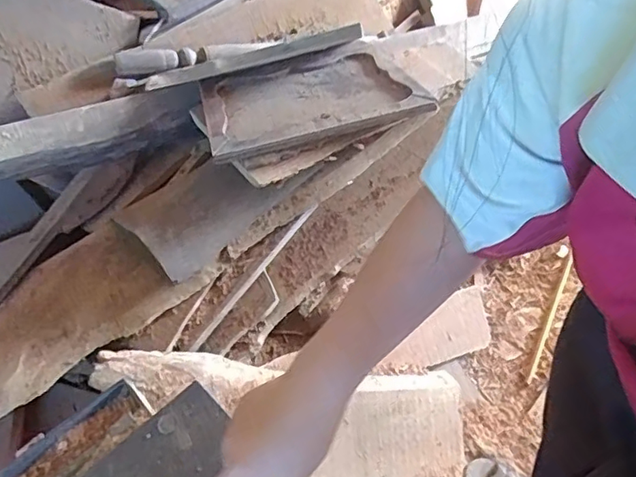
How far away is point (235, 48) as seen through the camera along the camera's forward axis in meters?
1.239

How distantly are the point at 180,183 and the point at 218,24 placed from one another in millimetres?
446

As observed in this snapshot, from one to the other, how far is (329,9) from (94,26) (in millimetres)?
580

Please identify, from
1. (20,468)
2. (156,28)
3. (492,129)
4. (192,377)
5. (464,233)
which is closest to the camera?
(492,129)

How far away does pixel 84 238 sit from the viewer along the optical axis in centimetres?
106.8

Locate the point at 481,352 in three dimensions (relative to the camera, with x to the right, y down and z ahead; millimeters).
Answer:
(402, 281, 1317)

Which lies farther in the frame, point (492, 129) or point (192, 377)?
point (192, 377)

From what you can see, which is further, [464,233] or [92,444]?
[92,444]

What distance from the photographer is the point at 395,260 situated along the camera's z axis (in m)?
0.419

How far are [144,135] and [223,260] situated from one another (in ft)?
1.055

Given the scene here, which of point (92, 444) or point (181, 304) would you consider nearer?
point (92, 444)

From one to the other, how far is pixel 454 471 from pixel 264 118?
81.2 centimetres

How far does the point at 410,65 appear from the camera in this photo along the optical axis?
1165mm

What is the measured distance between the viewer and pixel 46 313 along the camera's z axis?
0.980 meters

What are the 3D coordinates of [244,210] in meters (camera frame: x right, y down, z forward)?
(-0.142, -0.053, 1.026)

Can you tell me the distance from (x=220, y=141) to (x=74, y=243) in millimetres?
375

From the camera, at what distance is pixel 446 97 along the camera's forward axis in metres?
1.099

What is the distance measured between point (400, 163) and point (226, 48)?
49.7 cm

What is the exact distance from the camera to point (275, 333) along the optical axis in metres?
1.067

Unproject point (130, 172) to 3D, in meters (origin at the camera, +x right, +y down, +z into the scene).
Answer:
(-0.391, -0.137, 1.115)

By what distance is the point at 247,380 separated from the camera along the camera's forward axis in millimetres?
938

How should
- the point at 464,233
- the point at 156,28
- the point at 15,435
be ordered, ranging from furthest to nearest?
the point at 156,28, the point at 15,435, the point at 464,233

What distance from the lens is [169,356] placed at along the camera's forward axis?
0.888 meters
